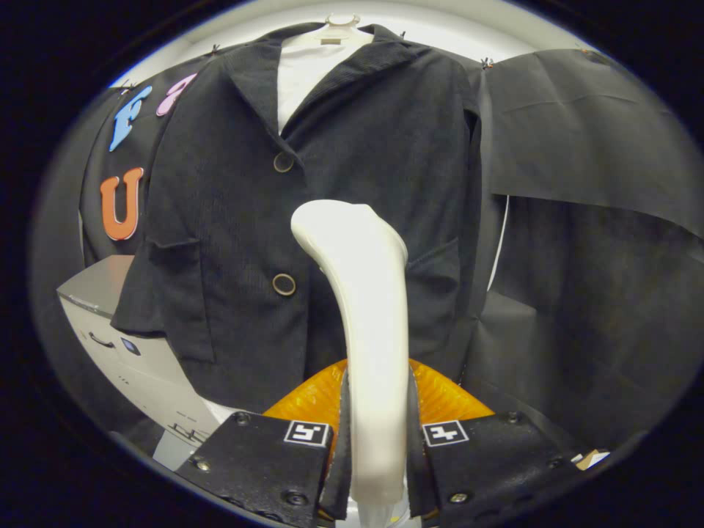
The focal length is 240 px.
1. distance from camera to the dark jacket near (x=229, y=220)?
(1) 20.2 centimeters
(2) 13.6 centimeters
(1)
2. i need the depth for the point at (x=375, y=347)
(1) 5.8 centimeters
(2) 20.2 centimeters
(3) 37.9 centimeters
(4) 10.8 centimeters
(4)
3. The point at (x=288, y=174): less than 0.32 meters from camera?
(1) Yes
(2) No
(1)
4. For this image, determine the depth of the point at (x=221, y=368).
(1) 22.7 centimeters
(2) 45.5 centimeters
(1)
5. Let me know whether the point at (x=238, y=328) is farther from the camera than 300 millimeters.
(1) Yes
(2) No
(2)
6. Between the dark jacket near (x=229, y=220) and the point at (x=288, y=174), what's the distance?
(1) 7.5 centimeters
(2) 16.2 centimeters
(1)
